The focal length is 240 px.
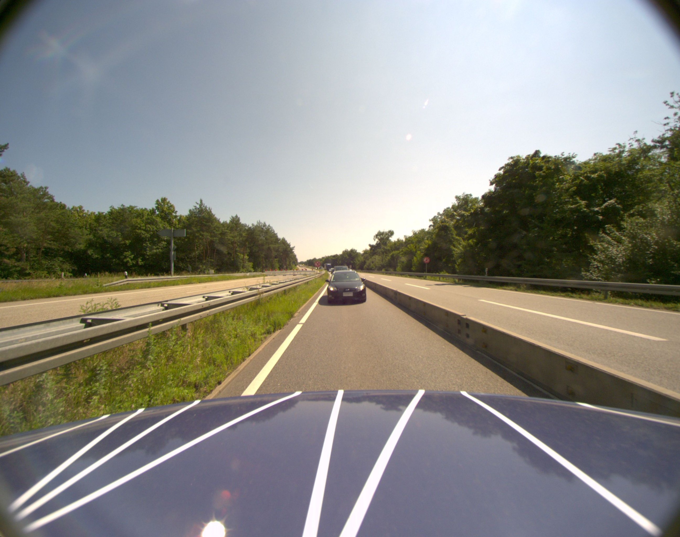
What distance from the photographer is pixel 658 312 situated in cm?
765

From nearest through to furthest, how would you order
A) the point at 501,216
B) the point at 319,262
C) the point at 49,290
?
1. the point at 49,290
2. the point at 501,216
3. the point at 319,262

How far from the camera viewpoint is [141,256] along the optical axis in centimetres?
4619

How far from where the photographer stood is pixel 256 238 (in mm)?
59602

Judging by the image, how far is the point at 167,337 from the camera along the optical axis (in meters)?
3.58

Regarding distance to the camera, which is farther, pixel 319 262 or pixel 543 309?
pixel 319 262

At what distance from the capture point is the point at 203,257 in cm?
5666

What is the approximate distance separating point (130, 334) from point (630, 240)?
1801 centimetres

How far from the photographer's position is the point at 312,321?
7.72 metres

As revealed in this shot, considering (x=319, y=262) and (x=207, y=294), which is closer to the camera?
(x=207, y=294)

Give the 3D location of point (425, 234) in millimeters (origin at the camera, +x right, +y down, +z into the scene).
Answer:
(22079, -9531, 62314)

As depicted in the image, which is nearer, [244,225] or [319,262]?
[319,262]

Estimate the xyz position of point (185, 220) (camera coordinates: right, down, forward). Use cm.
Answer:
(-2936, -945, 4495)

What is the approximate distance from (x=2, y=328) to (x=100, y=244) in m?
51.1

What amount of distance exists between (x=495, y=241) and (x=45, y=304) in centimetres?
2929

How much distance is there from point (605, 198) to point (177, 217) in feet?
220

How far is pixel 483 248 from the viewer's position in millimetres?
24180

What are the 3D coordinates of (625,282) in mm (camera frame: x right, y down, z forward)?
(13277, 525, 11149)

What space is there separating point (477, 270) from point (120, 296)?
29006mm

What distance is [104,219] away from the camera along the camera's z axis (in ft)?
134

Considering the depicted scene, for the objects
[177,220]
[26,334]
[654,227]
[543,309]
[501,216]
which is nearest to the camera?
[26,334]

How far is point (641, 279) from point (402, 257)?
50626 millimetres

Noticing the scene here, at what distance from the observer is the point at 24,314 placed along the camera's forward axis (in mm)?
7809
